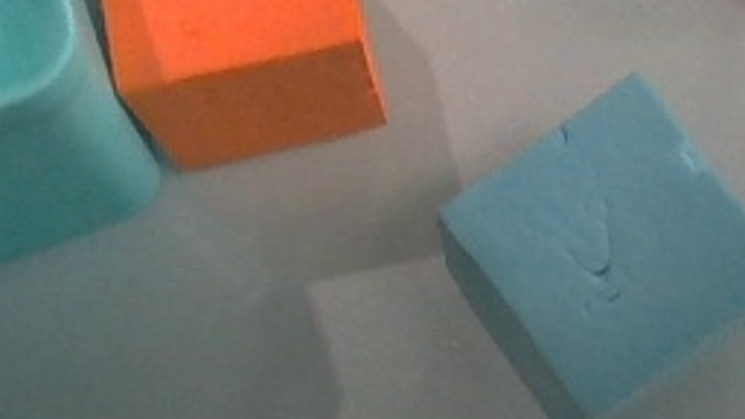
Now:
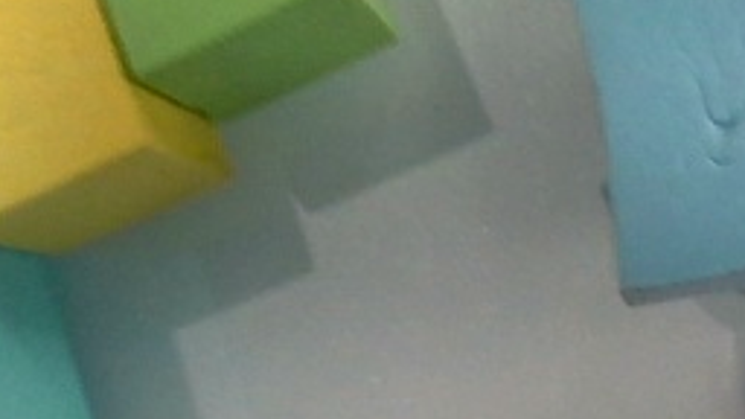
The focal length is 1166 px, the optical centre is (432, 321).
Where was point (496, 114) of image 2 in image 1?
out of view
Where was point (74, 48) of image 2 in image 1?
out of view
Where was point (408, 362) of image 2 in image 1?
out of view
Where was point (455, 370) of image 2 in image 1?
out of view
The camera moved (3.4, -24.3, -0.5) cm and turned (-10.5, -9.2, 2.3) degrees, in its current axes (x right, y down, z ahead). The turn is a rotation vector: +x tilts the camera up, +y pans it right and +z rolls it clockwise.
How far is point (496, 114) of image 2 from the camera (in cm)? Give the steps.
In image 1: out of view, so can't triangulate
Estimated depth: about 33.6 cm
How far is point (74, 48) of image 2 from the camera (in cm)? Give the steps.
In image 1: out of view, so can't triangulate
Estimated depth: about 29.4 cm
